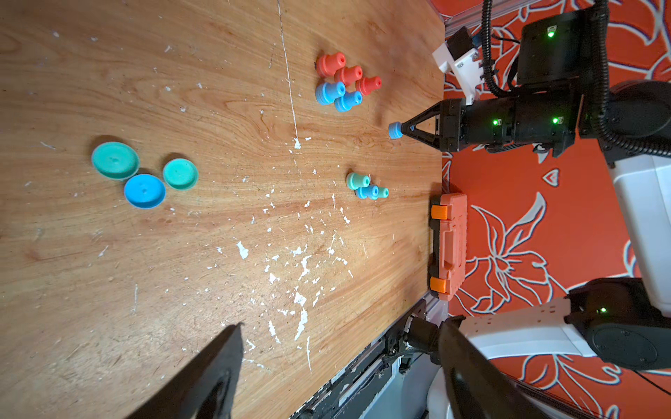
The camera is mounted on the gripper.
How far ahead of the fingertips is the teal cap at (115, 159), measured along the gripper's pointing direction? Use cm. The teal cap at (115, 159): 11.2 cm.
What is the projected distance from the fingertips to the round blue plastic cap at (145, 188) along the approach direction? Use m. Roughly 0.115 m ahead of the tips.
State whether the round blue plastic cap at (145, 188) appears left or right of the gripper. Pretty sure it's left.
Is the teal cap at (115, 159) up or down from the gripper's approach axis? Move the gripper up.
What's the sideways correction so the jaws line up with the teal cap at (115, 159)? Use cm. Roughly 17.1 cm left.
